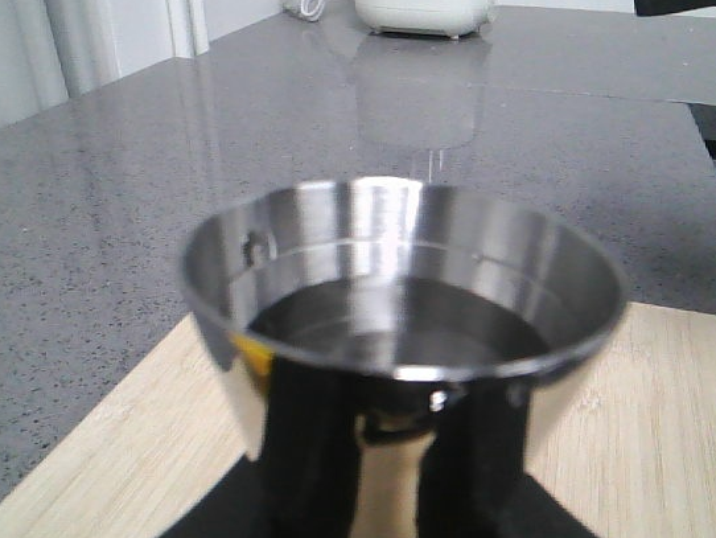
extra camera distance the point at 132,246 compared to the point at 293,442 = 36 cm
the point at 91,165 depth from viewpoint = 54 cm
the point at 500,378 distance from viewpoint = 5 cm
